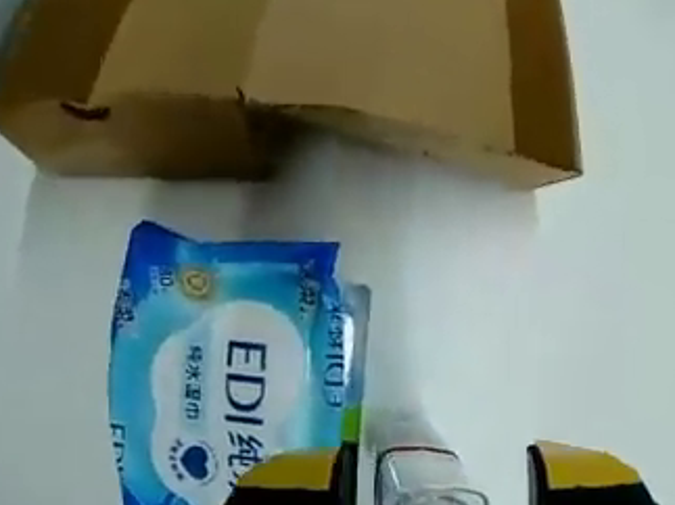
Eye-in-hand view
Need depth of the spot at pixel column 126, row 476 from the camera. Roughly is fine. ~18 centimetres
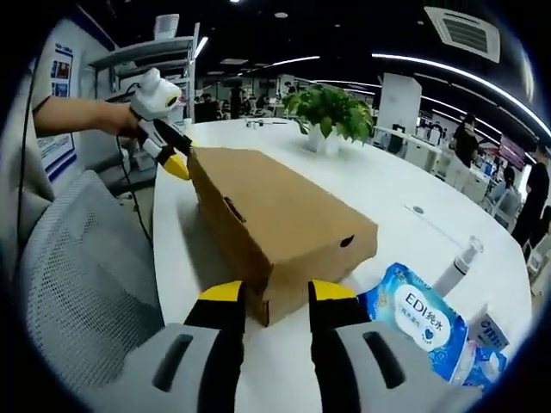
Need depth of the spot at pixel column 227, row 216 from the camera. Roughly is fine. ~15 centimetres
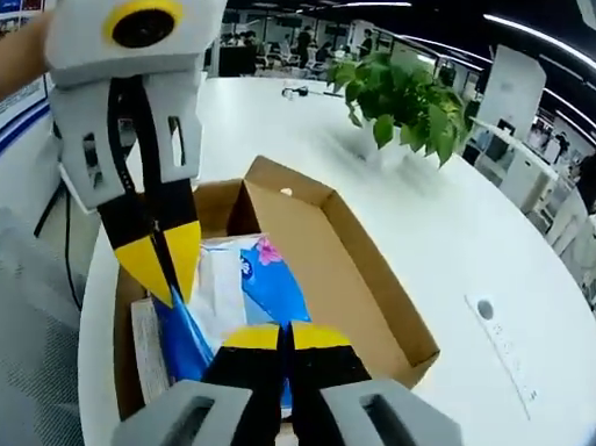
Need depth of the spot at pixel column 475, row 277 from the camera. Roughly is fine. ~37 centimetres
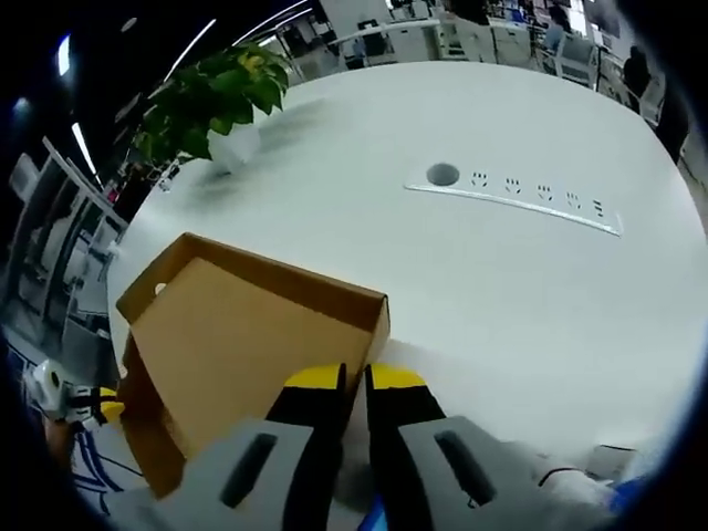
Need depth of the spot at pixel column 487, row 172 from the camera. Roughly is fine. ~23 centimetres
